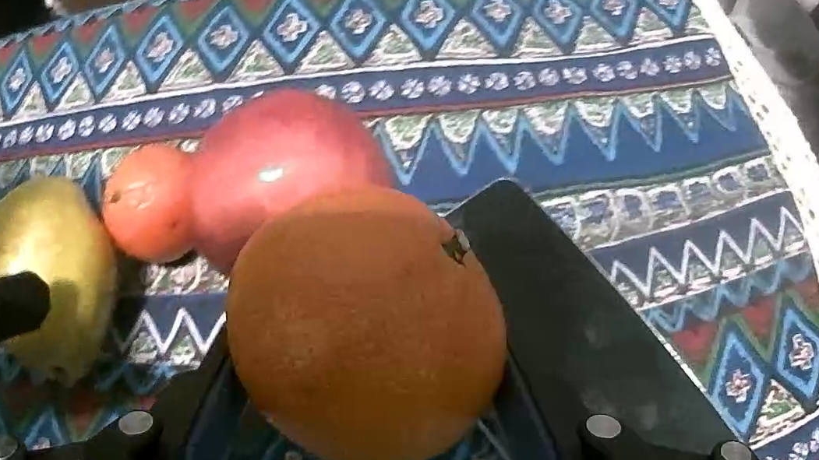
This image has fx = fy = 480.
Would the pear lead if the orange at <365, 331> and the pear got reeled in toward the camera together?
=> No
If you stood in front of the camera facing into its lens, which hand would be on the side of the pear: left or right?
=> Right
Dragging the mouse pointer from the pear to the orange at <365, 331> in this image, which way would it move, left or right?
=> Right
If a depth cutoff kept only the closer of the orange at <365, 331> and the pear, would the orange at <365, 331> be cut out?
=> No
